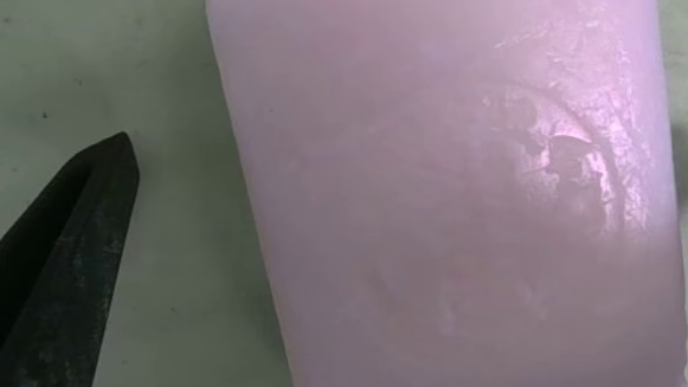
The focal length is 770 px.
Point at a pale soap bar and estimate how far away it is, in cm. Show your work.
Location: (433, 33)
Edges: (261, 242), (670, 155)
Span in the image = sqrt((670 - 261)^2 + (242 - 155)^2) = 418 px
Real span ≈ 5.9 cm
Depth = focal length * real span / span in the image = 770 * 5.9 / 418 = 10.9 cm
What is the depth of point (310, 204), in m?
0.10
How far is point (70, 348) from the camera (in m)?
0.09
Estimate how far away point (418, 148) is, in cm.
10.3
